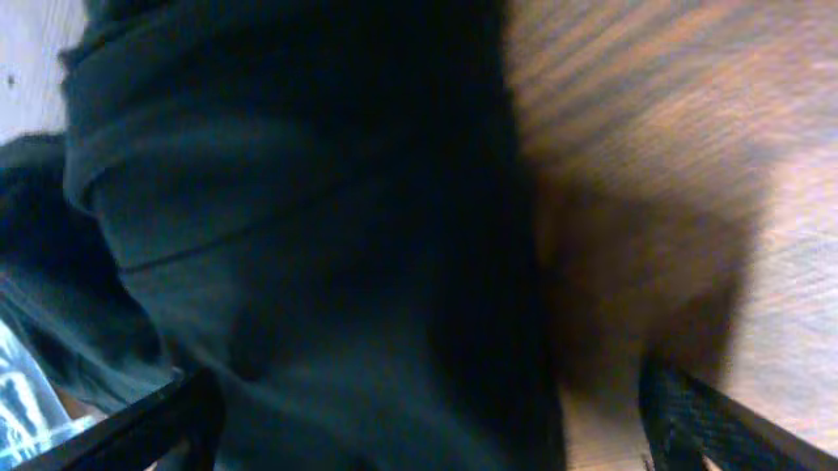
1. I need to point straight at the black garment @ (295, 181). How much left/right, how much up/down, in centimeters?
left by 2.3cm, up by 4.7cm
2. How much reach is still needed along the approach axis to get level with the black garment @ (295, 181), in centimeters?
0.5cm
